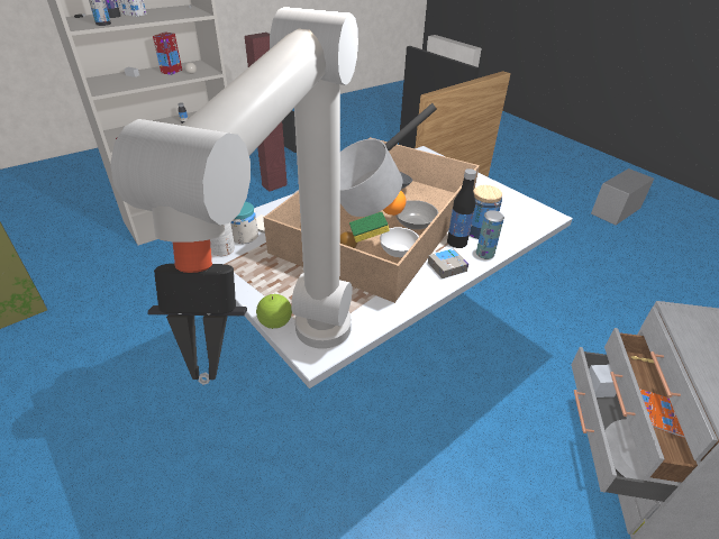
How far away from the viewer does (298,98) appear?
0.651 metres

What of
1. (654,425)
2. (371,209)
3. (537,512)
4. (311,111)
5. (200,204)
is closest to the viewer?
(200,204)

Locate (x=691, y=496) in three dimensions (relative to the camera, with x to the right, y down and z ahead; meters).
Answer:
(0.951, 0.652, 1.364)

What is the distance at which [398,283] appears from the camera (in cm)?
116.6

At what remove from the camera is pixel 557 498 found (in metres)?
1.685

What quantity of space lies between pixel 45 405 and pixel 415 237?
166.5 centimetres

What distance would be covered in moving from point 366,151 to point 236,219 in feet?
1.419

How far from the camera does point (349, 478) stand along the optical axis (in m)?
1.720

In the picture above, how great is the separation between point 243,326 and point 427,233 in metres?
1.330

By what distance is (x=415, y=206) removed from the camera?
149.7 centimetres

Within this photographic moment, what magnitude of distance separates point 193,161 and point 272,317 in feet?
2.098

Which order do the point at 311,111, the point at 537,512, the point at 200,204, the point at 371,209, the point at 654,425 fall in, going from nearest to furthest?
the point at 200,204
the point at 311,111
the point at 371,209
the point at 654,425
the point at 537,512

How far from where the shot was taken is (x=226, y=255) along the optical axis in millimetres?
1328

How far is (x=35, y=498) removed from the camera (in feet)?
5.385

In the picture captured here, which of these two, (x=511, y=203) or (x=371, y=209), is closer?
(x=371, y=209)

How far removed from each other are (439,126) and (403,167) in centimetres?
92.9

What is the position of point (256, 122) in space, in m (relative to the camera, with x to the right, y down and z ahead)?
(-0.123, -0.175, 0.570)

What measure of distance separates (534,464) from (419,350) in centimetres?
66.3

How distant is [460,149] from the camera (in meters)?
2.694

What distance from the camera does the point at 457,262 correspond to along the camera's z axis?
50.67 inches

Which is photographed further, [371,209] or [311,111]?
[371,209]

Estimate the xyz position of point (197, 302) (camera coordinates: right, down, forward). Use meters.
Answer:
(-0.190, 0.039, 0.557)

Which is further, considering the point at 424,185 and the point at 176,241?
the point at 424,185
